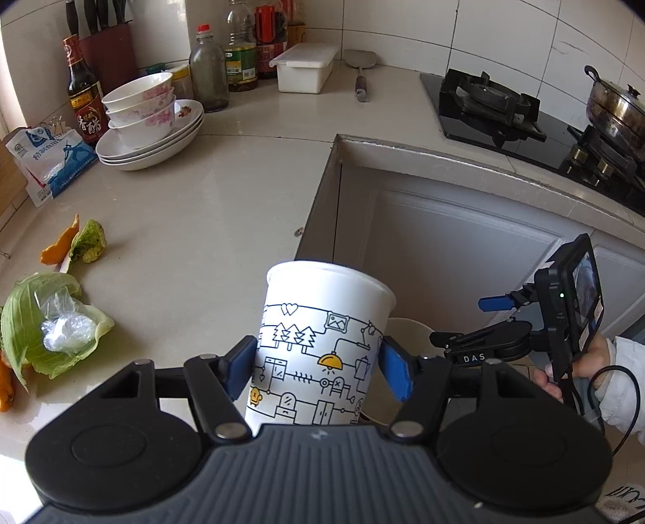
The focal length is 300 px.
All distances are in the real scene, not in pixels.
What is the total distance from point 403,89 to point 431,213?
1.021ft

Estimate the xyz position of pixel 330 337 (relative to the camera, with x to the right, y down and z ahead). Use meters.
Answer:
(0.005, 0.027, 0.120)

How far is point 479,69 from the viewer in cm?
66.5

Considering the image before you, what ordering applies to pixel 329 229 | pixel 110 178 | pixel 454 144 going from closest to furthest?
pixel 110 178
pixel 454 144
pixel 329 229

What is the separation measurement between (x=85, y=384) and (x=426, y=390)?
260 millimetres

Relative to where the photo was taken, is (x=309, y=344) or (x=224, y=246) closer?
(x=309, y=344)

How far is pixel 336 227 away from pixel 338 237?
0.101 ft

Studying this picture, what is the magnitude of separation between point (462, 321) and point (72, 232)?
938 millimetres

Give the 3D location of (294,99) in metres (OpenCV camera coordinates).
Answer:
(-0.047, -0.330, 0.512)

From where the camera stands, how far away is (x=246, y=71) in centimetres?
51.7

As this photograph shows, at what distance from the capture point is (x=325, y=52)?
53.2 centimetres

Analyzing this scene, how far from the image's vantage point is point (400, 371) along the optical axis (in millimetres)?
111

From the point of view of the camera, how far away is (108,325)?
0.184 m

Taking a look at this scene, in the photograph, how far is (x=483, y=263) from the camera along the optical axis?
62.7 cm

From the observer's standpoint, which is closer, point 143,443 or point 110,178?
point 143,443

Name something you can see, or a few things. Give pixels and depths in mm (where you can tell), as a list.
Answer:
- spatula (361, 73)
- gas stove (524, 117): 547 mm
- pot (617, 109)
- blue-white packet (48, 161)
- white box (304, 67): 474 mm
- cabbage leaf (36, 323)

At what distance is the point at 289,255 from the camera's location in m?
0.273

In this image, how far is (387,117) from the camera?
47.2 centimetres
